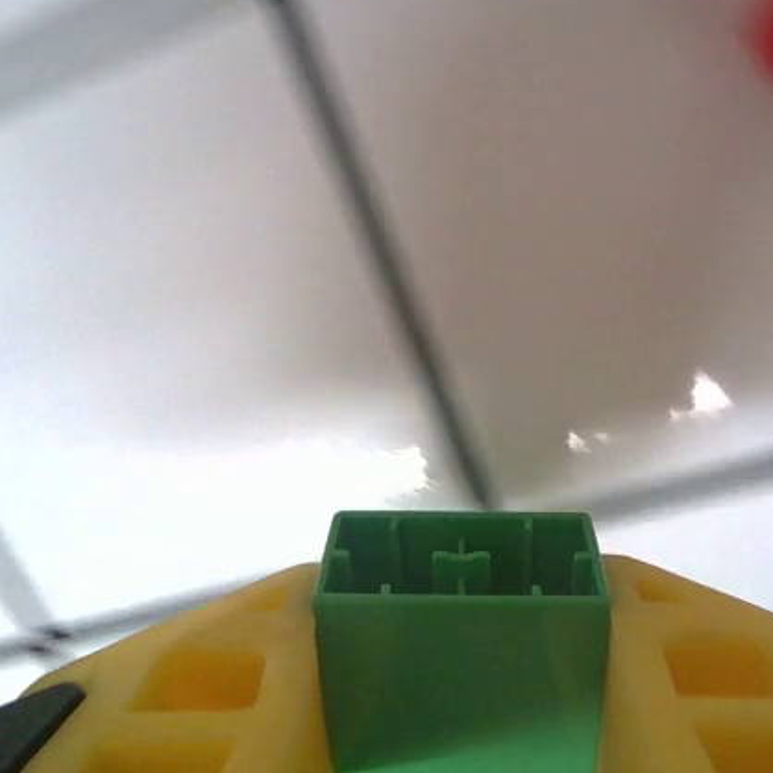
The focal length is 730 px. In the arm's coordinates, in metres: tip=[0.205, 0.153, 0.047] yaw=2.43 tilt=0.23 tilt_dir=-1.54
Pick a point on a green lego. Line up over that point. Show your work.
Green lego: at (461, 616)
Spot straight below the gripper: (459, 606)
Error right in the image ≈ 0.003 m
Error up in the image ≈ 0.012 m
Image right, in the arm's axes = (cos(yaw), sin(yaw)) = (cos(2.43), sin(2.43)) = (-0.757, 0.653)
Image up, in the arm's axes = (-sin(yaw), cos(yaw)) = (-0.653, -0.757)
Move = error right * image right + error up * image up = 0.003 * (-0.757, 0.653) + 0.012 * (-0.653, -0.757) = (-0.010, -0.007) m
New position = tip + move = (0.205, 0.153) + (-0.010, -0.007) = (0.195, 0.146) m
Distance to move = sqrt((-0.010)^2 + (-0.007)^2) = 0.012 m
Already lined up (within 0.02 m)? 0.012 < 0.02, so yes
